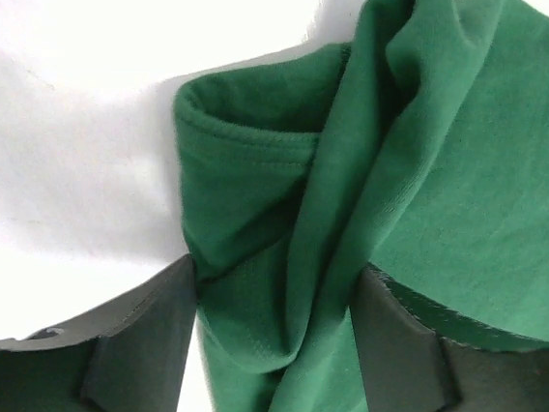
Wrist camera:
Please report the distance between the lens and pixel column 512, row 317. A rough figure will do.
21 cm from the camera.

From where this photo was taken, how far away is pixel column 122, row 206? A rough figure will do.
The depth is 13 cm.

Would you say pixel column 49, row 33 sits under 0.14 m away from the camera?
Yes.

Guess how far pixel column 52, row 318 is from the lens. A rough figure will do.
Approximately 14 cm.

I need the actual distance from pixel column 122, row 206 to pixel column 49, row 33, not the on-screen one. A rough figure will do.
Looks like 6 cm.

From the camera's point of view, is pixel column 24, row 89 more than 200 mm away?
No.

